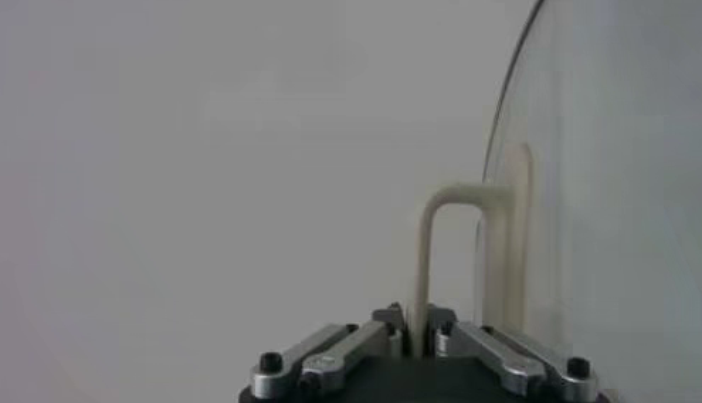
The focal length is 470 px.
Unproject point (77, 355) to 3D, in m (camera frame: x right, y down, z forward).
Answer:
(-0.329, 0.186, 0.593)

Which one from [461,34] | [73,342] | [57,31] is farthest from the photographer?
[73,342]

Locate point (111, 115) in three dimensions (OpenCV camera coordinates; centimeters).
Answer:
(-27.1, -9.7, 55.3)

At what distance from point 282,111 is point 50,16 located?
0.277 metres

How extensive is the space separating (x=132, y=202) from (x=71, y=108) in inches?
4.89

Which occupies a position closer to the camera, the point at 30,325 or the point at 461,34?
the point at 461,34

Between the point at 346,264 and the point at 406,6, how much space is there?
0.300 m

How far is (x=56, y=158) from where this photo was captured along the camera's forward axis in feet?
1.853

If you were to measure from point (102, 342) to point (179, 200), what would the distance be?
0.656 feet

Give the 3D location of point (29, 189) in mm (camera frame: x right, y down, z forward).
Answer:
(-371, -14, 572)

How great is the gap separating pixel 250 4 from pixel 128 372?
45.7 centimetres

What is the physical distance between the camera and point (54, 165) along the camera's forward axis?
0.566 metres

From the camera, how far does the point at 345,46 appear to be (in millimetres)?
521

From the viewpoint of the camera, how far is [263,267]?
0.561 meters

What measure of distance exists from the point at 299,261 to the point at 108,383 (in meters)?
0.282

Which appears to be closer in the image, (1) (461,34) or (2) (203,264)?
(1) (461,34)

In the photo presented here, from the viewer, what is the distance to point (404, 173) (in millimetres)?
533

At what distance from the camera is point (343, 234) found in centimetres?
54.8

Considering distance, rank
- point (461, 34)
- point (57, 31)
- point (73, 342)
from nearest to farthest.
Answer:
point (461, 34), point (57, 31), point (73, 342)

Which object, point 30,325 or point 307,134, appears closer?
point 307,134

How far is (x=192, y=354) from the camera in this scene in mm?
581

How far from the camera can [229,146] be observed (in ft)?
1.791

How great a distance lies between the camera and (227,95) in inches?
21.21
